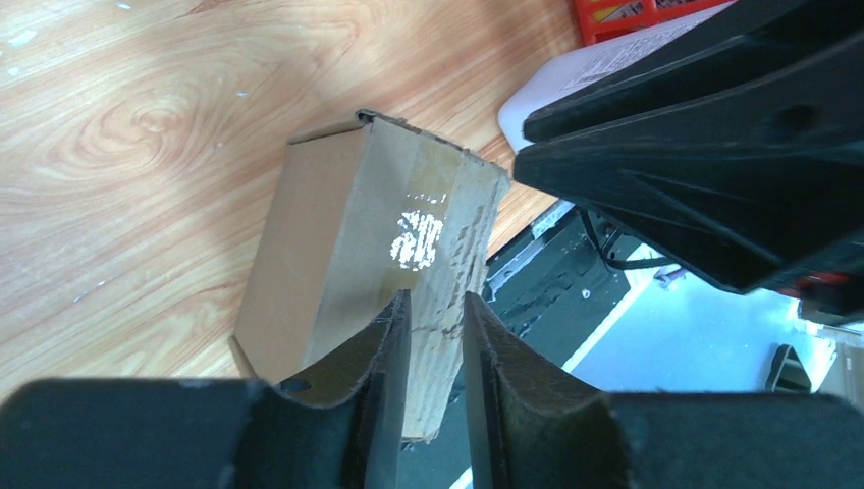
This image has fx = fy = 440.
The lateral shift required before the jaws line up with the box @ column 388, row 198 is 1.5 centimetres left.
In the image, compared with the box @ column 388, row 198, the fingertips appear lower.
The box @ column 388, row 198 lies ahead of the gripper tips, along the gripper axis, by 2.4 centimetres.
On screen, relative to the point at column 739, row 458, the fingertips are higher.
